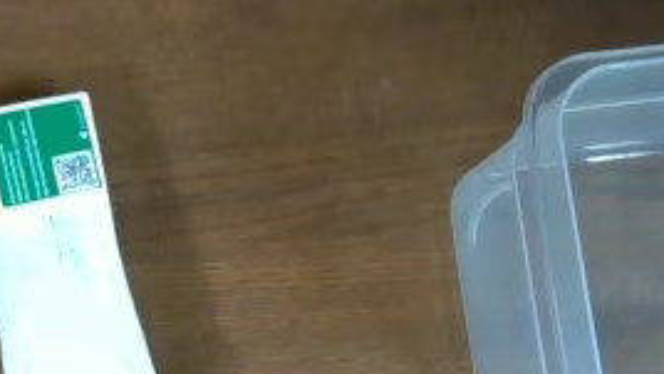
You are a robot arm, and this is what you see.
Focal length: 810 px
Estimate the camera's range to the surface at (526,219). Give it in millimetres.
Around 232 millimetres

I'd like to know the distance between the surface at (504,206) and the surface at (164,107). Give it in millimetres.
Around 138 millimetres

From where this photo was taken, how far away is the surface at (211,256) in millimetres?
Around 300 millimetres

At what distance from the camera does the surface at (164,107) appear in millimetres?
Around 309 millimetres

